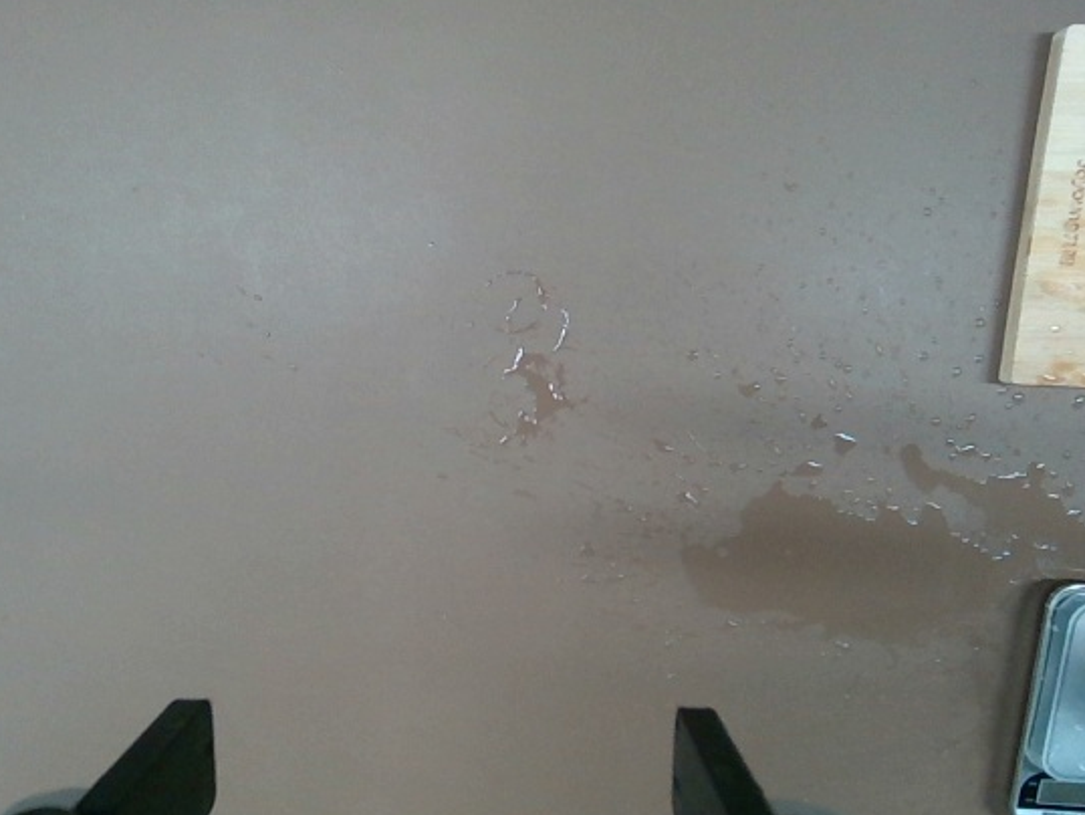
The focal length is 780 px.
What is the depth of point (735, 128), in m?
0.54
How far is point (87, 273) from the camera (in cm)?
57.2
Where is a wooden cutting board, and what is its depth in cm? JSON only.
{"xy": [1067, 335], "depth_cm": 55.0}
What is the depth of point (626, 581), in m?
0.60
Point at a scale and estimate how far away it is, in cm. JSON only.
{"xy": [1073, 787], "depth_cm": 59.9}
